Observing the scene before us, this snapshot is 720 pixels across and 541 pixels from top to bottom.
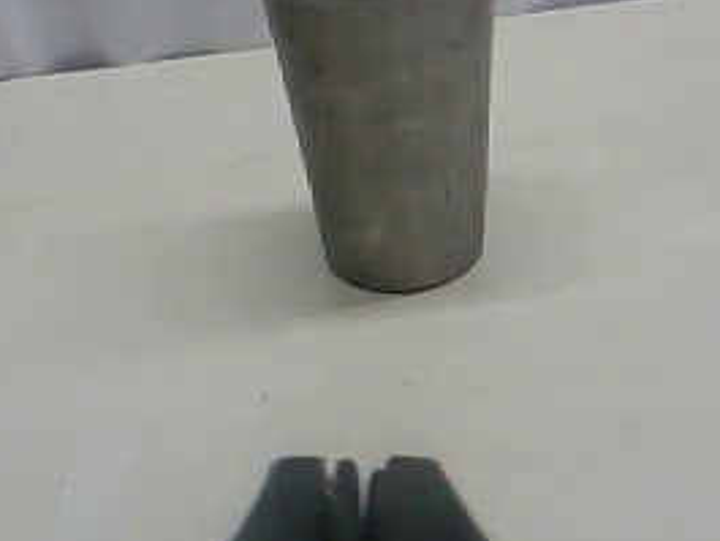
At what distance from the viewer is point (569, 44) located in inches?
25.29

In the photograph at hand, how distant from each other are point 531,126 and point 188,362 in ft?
0.657

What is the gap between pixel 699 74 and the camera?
1.972 ft

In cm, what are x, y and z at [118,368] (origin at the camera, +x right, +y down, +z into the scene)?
(-8.3, 3.4, 46.2)

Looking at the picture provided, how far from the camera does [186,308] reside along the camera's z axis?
48.9 centimetres

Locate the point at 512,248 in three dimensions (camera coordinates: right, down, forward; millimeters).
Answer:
(57, -8, 497)

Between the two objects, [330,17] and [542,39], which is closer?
[330,17]

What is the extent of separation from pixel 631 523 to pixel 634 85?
10.89 inches

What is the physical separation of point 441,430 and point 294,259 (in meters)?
0.119

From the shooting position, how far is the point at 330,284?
0.491 metres

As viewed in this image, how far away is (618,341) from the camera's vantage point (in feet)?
1.452

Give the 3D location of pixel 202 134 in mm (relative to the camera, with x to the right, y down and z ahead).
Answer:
(-71, -62, 605)

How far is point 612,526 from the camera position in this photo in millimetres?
373

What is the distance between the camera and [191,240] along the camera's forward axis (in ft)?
1.735

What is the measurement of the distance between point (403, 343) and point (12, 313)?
15.1cm

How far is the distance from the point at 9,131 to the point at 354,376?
26.7cm

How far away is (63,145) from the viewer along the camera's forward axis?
0.613m

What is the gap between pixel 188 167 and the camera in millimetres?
581

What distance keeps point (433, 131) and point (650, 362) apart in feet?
0.343

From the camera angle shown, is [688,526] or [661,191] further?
[661,191]

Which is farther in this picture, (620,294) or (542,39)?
(542,39)
